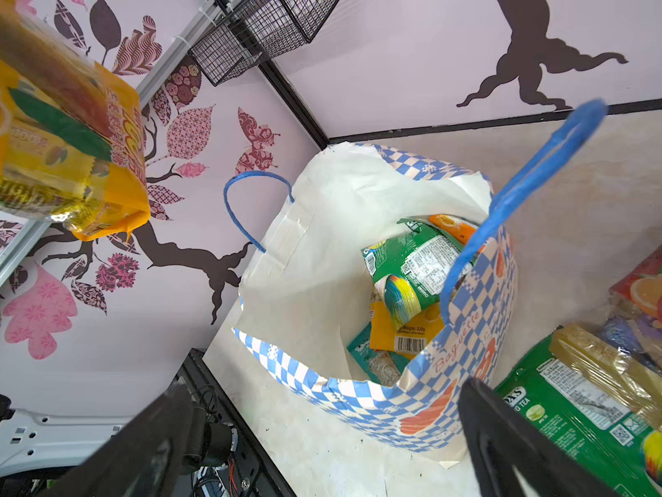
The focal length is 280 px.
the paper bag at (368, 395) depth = 19.2 centimeters
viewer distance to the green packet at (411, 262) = 37.7 centimeters
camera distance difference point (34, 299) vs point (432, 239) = 17.2 centimeters
